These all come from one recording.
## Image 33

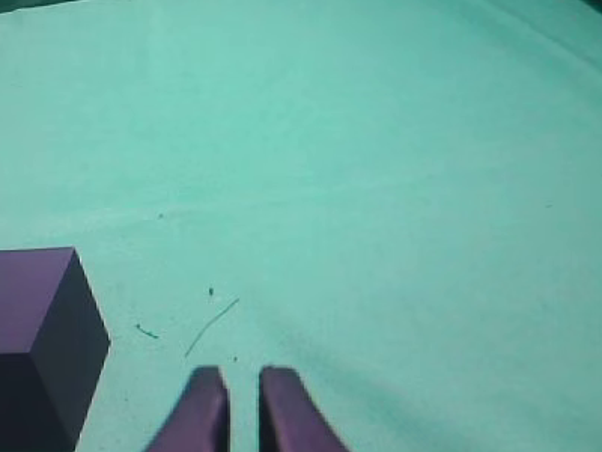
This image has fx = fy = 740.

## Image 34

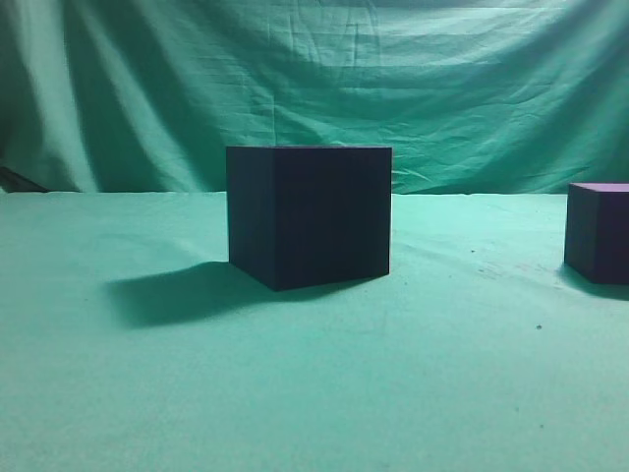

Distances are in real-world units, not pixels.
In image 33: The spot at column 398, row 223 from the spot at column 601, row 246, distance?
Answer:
8.6 cm
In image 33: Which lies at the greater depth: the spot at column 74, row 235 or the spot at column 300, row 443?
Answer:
the spot at column 74, row 235
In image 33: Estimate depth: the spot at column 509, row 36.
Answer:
48.9 cm
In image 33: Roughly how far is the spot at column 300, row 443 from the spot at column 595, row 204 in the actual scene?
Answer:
29.5 cm
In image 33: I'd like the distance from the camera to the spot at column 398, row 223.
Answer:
35.5 cm
